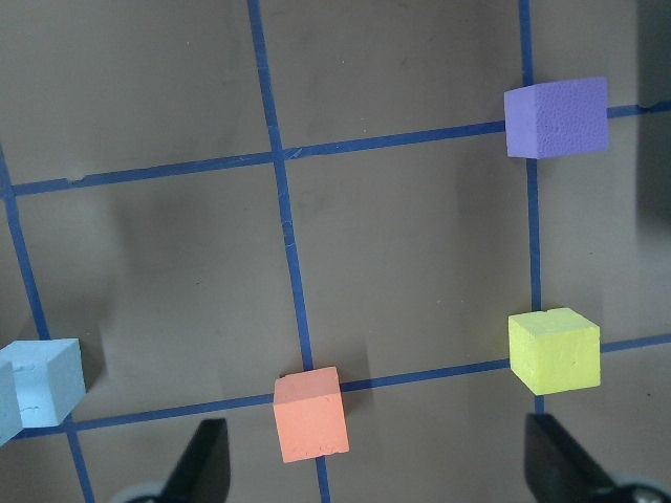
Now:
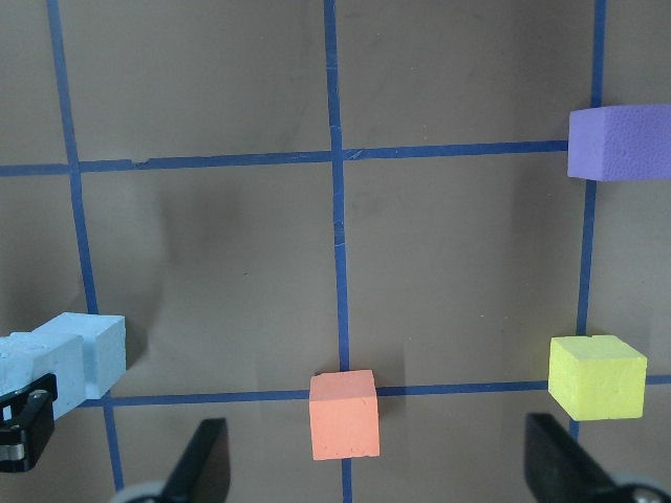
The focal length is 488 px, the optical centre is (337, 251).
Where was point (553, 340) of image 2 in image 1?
[510, 318]
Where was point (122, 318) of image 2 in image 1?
[75, 340]
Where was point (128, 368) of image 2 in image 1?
[87, 391]
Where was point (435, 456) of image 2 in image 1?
[407, 444]
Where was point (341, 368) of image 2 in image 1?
[305, 368]
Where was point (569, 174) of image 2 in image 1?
[509, 154]
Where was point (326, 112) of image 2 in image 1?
[262, 113]
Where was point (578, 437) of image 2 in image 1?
[544, 412]
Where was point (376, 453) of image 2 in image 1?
[346, 449]
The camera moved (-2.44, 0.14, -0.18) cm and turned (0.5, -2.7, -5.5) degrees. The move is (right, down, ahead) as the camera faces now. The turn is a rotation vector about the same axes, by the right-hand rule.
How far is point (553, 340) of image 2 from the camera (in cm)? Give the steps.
Same point in image 1: (510, 318)
Lens distortion: small
Corrected for the turn = (510, 318) rotated by (-0.5, 2.7, 5.5) degrees = (529, 341)
Shift in x = 529 - 553 = -24 px
Pixels from centre = 529 - 337 = 192 px
Depth = (focal length * move right - pixels from centre * move ahead) / shift = (488 * (-2.44) - 192 * (-0.18)) / (-24) = (-1190.72 - (-34.56)) / (-24) = -1156.16 / (-24) = 48.2 cm
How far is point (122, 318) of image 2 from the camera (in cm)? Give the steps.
Same point in image 1: (75, 340)
Lens distortion: small
Corrected for the turn = (75, 340) rotated by (-0.5, 2.7, 5.5) degrees = (96, 318)
Shift in x = 96 - 122 = -26 px
Pixels from centre = 96 - 337 = -241 px
Depth = (focal length * move right - pixels from centre * move ahead) / shift = (488 * (-2.44) - (-241) * (-0.18)) / (-26) = (-1190.72 - 43.38) / (-26) = -1234.1 / (-26) = 47.5 cm
